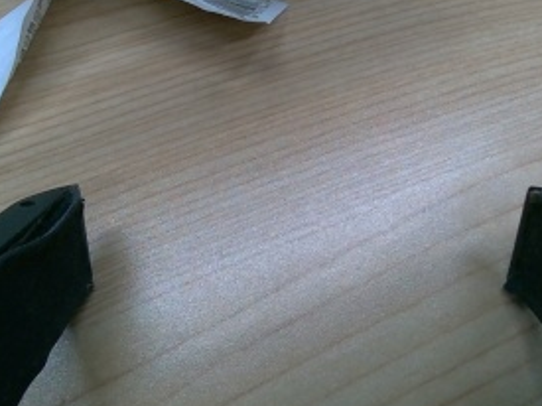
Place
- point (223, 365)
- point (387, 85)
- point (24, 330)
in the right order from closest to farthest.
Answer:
point (24, 330) < point (223, 365) < point (387, 85)

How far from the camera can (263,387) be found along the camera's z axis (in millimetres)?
88

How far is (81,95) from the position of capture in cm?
11.5

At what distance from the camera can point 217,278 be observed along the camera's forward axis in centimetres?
9.7

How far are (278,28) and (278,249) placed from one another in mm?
68

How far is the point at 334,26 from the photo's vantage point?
127 mm

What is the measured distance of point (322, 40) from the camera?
124 mm

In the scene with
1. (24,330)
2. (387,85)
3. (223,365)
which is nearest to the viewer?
(24,330)

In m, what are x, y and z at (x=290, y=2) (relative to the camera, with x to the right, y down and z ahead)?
(0.006, -0.061, 0.130)

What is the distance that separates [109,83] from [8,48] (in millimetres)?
32

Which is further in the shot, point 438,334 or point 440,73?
point 440,73

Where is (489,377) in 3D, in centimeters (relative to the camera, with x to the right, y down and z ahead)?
(4.5, 3.6, 9.0)

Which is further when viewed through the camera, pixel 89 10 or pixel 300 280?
pixel 89 10

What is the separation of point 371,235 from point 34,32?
4.45 inches

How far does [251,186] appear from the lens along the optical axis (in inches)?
4.15

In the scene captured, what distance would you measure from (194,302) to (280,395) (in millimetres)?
27

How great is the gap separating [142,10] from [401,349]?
0.386 ft

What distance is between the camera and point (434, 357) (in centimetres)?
9.1

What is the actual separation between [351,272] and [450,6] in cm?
9.0

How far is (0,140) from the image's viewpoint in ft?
0.358

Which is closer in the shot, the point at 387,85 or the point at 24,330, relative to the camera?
the point at 24,330

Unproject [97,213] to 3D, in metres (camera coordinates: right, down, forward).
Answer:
(-0.042, 0.003, 0.102)

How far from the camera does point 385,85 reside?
0.388 ft
